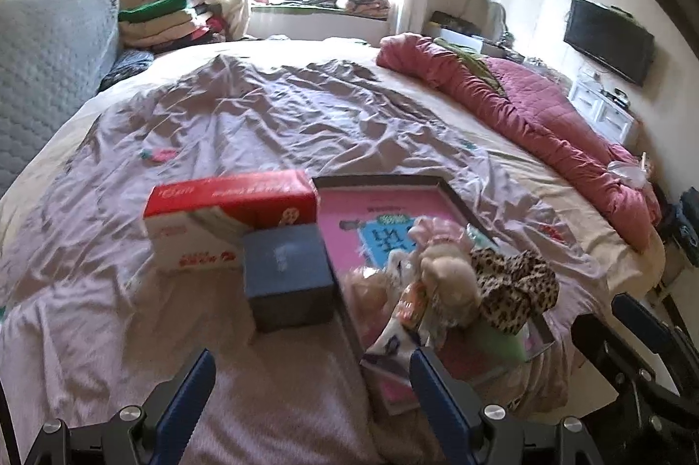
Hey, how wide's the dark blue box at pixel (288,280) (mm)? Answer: 74 millimeters
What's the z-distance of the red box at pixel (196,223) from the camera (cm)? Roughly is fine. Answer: 27 centimeters
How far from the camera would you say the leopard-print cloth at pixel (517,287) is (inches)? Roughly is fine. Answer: 9 inches
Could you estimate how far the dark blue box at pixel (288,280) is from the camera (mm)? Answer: 250 millimeters
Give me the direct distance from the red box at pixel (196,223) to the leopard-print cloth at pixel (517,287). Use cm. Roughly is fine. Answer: 30 centimeters
